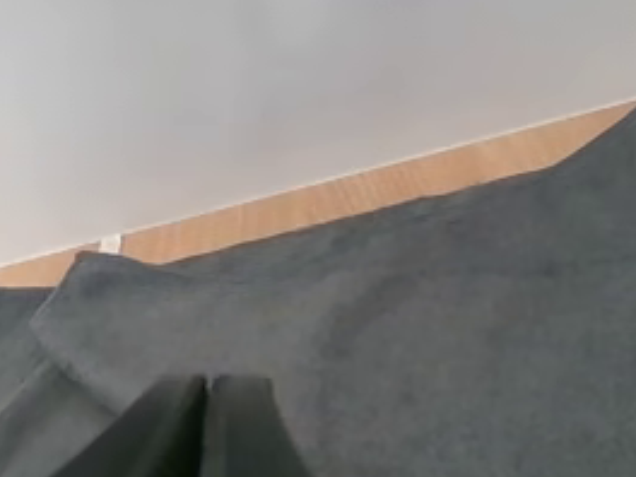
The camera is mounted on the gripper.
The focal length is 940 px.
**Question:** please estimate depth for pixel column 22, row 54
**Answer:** about 45.4 cm

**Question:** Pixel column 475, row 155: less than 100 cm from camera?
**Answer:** yes

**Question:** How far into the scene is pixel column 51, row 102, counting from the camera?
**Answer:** about 46.9 cm

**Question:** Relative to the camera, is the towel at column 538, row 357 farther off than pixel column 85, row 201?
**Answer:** no

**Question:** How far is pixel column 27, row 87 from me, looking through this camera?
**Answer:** about 46.4 cm

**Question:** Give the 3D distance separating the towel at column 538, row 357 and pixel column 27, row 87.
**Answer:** about 28.3 cm

